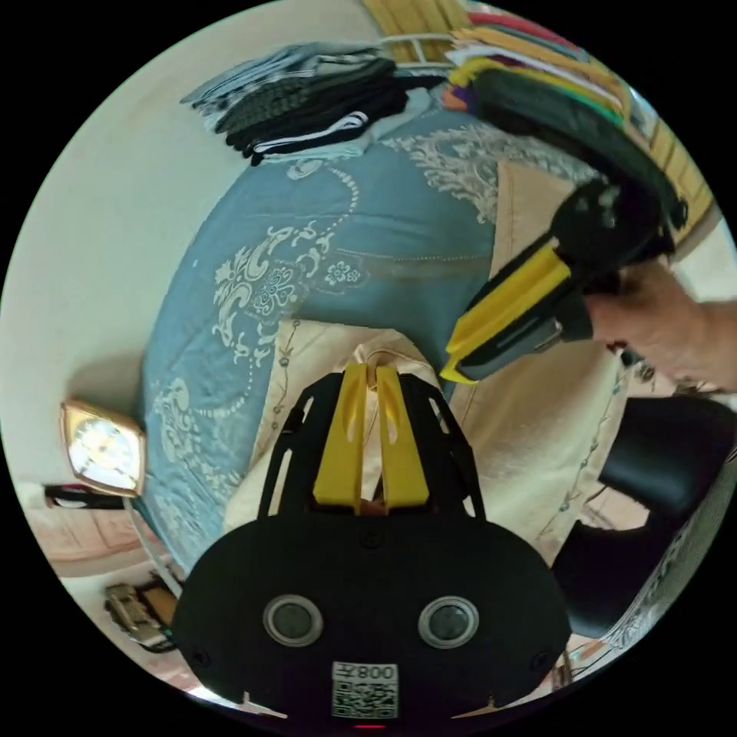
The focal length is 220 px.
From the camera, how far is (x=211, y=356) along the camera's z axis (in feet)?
1.46

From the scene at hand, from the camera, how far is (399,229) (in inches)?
12.90

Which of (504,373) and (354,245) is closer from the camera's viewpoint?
(504,373)

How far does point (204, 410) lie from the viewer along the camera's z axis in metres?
0.44

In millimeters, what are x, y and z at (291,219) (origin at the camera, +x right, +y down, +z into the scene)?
(-188, -368, 414)

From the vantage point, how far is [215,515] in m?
0.42

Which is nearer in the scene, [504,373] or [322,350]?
[504,373]

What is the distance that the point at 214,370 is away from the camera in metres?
0.44

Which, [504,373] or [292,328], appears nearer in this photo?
[504,373]

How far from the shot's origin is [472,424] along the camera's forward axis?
0.26 meters

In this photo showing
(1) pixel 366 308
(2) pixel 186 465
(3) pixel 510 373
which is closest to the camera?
(3) pixel 510 373

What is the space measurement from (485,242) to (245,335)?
19.39 inches

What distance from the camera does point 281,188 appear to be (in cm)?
44.3

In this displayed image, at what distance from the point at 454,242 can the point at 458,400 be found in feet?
0.82

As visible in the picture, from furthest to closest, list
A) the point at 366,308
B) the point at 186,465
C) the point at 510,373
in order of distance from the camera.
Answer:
the point at 186,465 > the point at 366,308 > the point at 510,373

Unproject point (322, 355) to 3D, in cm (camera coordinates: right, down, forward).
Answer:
(-7.7, -3.2, 33.8)

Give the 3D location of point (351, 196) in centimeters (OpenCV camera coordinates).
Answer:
(-4.2, -38.2, 36.9)

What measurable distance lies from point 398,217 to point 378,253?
0.285 feet

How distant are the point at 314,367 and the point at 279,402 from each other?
9.0 cm

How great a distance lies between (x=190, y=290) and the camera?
0.51m

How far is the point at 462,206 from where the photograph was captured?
29.7 centimetres

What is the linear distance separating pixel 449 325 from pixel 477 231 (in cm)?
18.1

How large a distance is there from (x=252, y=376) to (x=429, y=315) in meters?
0.35
